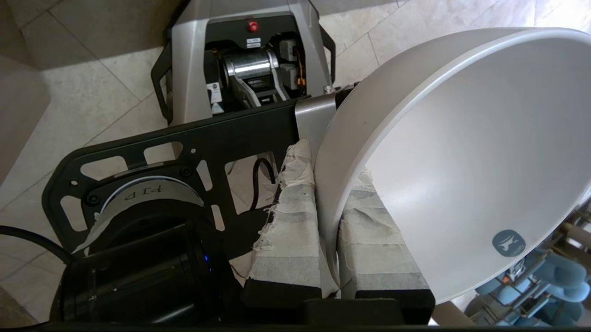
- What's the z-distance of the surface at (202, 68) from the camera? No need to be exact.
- 84 centimetres
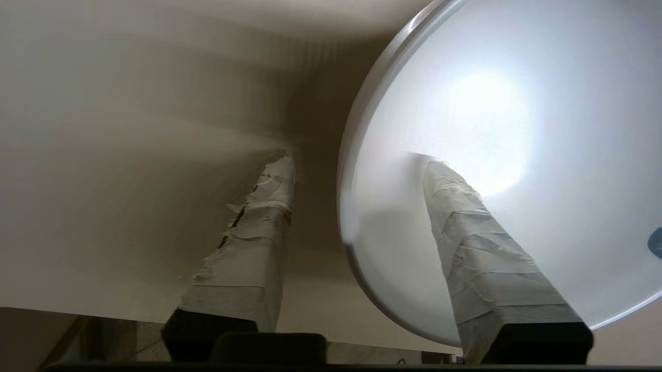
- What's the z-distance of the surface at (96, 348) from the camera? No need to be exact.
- 133 centimetres
